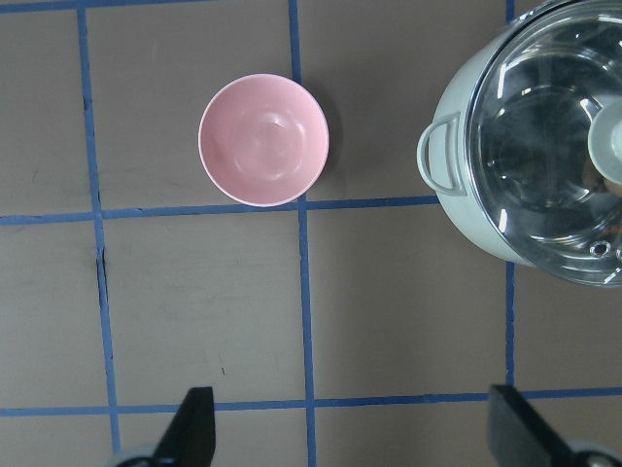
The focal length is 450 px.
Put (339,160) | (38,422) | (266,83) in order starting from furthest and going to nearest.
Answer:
1. (38,422)
2. (339,160)
3. (266,83)

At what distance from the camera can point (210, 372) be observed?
0.539 m

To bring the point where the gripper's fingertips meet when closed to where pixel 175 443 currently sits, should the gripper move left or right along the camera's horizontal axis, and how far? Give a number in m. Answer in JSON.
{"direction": "left", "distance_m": 0.047}

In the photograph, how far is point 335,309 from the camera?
0.529 metres

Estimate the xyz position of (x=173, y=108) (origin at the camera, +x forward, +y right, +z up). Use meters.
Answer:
(0.512, -0.162, 0.141)

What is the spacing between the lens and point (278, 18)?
1.645 feet

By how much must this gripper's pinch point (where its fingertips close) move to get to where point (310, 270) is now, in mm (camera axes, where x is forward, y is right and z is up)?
(365, -17, 14)

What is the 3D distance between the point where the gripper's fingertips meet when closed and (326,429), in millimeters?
422

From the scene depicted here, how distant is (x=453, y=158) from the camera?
396mm

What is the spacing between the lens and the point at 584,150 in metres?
0.470

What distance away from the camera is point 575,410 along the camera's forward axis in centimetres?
53.5

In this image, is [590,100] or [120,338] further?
[120,338]

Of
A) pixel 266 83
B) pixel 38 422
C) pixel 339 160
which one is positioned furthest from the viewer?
pixel 38 422

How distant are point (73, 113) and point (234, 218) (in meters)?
0.220

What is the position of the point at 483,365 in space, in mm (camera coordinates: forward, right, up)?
(532, 199, -157)

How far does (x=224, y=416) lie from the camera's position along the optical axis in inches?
21.39

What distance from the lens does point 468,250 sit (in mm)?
521

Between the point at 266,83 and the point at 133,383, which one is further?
the point at 133,383

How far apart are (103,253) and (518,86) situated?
1.613ft

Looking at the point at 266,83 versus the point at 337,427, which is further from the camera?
the point at 337,427

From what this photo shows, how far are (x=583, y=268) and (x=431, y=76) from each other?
0.256 meters

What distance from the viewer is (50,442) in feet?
1.805

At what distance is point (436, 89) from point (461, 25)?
73 millimetres

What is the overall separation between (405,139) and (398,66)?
8.1 cm

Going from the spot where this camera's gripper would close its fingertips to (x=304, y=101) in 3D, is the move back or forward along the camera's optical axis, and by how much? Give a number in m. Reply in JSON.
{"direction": "forward", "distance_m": 0.304}

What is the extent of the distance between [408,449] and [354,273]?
22.5 cm

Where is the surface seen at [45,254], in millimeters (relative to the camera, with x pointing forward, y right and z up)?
(529, -319, -26)
